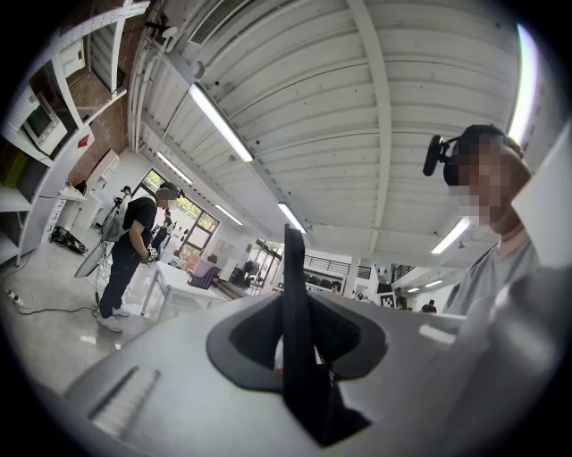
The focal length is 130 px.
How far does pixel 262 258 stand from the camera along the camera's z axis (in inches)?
211.75

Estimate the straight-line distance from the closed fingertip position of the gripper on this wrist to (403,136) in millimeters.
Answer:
1839

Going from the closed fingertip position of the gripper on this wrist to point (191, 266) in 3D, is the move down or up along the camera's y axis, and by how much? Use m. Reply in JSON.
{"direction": "down", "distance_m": 1.299}

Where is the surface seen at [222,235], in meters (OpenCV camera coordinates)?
(-2.570, 0.374, 4.765)

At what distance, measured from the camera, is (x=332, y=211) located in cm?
281.2

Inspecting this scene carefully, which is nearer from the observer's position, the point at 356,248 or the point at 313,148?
the point at 313,148

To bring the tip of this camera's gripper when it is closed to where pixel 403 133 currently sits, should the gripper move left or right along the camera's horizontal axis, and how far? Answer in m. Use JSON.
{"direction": "right", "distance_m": 1.200}

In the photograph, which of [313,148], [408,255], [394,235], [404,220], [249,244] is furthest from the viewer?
[249,244]

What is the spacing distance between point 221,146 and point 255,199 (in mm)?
1624

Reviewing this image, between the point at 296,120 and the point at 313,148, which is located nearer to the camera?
the point at 296,120

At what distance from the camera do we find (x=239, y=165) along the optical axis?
2.498 m

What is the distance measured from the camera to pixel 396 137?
3.575ft

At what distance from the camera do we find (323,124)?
134.2 cm

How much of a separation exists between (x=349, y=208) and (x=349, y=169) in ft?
3.064

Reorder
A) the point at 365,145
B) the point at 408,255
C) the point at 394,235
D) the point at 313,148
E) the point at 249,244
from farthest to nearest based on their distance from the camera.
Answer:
the point at 249,244 → the point at 408,255 → the point at 394,235 → the point at 313,148 → the point at 365,145

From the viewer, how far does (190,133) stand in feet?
6.550

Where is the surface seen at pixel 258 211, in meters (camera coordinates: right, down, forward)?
(-1.021, -0.427, 4.190)

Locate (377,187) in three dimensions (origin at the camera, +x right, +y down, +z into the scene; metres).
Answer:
(1.331, -0.578, 1.823)

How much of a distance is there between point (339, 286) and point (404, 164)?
3047 millimetres

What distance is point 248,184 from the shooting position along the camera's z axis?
3.002m

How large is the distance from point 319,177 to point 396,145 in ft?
3.936

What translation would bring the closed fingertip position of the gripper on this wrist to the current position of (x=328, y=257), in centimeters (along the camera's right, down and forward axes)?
(202.7, 169.8, 693.6)

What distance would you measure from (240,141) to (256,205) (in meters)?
2.405

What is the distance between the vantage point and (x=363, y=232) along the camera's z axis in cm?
305.0

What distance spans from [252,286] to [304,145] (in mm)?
5402

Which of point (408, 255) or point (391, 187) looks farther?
point (408, 255)

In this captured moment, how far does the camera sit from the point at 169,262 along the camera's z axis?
12.188 feet
